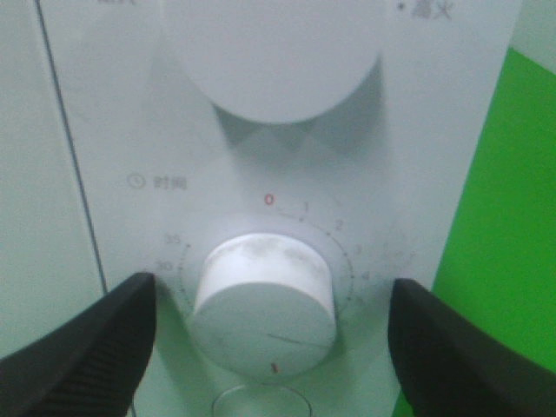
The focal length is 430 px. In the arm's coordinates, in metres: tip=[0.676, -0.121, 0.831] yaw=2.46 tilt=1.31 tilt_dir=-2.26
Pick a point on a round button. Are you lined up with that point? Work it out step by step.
Round button: pixel (261, 404)
Spot straight below the gripper: (279, 305)
Error right in the image ≈ -0.003 m
Error up in the image ≈ 0.000 m
Image right, in the arm's axes = (cos(yaw), sin(yaw)) = (cos(2.46), sin(2.46)) = (-0.777, 0.630)
Image up, in the arm's axes = (-sin(yaw), cos(yaw)) = (-0.630, -0.777)
Move = error right * image right + error up * image up = -0.003 * (-0.777, 0.630) + 0.000 * (-0.630, -0.777) = (0.002, -0.002) m
New position = tip + move = (0.676, -0.121) + (0.002, -0.002) = (0.678, -0.123) m
Length of the move = sqrt(0.002^2 + (-0.002)^2) = 0.003 m
Lined up (within 0.02 m)? 0.003 < 0.02, so yes
